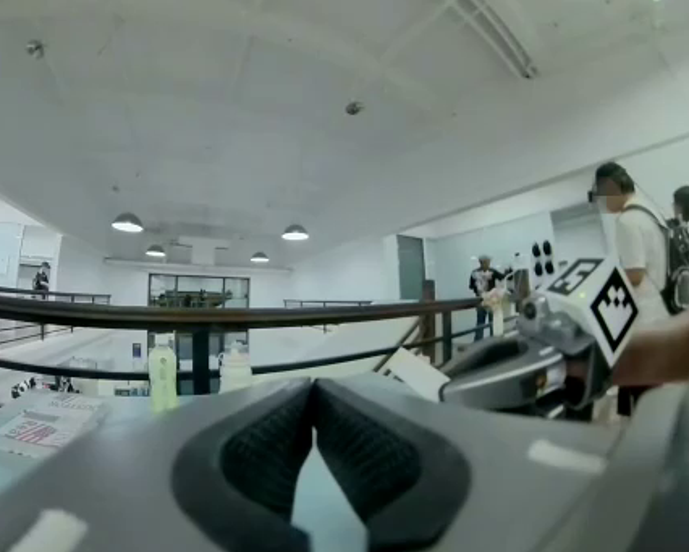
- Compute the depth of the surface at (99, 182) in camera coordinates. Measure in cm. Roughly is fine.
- I'd estimate 324 cm.
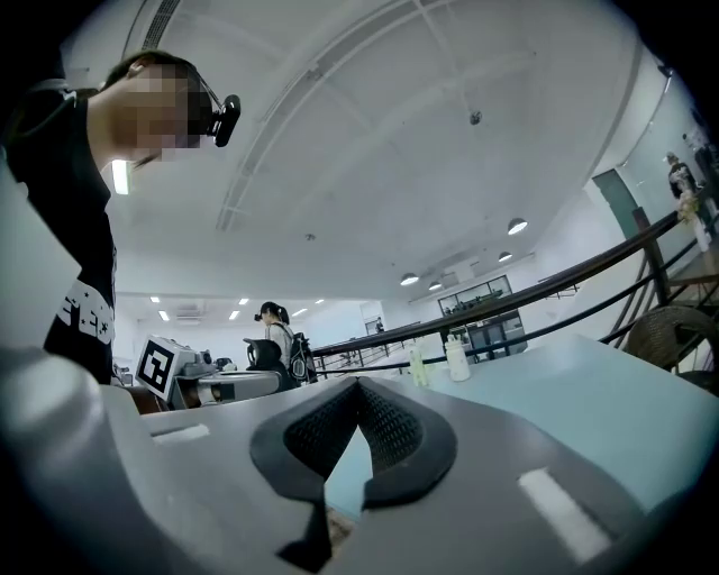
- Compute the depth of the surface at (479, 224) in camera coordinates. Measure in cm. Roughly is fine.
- I'd estimate 464 cm.
